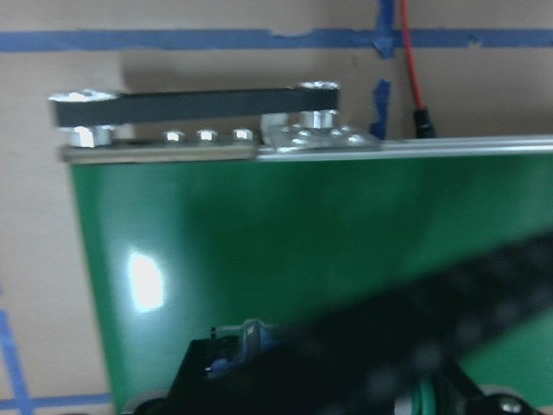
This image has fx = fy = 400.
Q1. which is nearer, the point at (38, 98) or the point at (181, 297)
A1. The point at (181, 297)

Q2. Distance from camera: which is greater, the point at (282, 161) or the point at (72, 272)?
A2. The point at (72, 272)

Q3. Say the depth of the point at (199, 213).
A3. 174 millimetres

